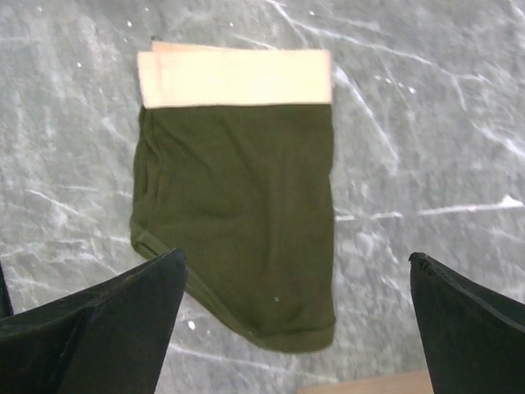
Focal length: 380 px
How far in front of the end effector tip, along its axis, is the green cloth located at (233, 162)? 12.5 centimetres.
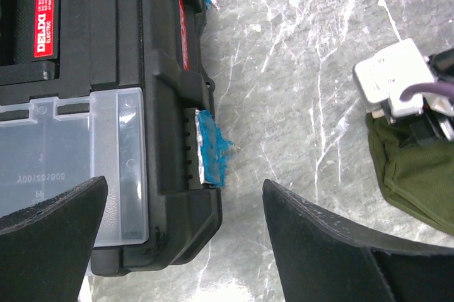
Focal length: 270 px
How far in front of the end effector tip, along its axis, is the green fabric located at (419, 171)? 11.7 centimetres.
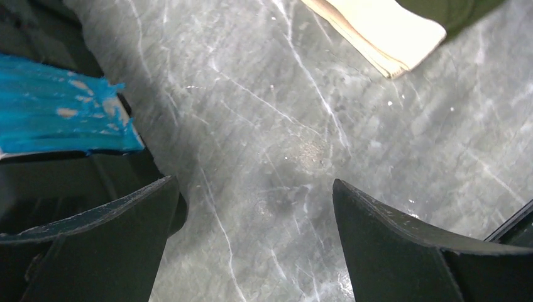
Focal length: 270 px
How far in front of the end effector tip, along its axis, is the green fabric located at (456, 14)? 12.1 centimetres.
